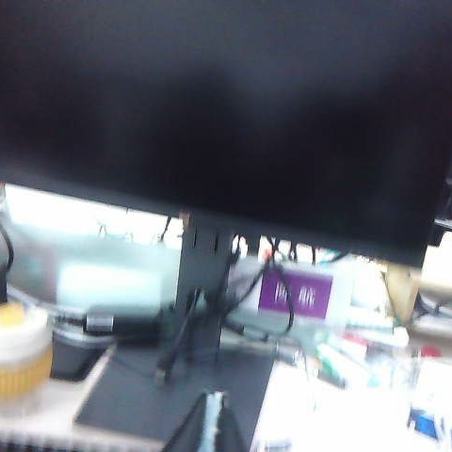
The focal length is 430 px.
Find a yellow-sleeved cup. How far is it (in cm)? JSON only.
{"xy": [10, 359], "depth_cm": 49.2}
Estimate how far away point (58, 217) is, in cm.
75.4
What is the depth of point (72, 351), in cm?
65.8
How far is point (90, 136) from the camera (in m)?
0.511
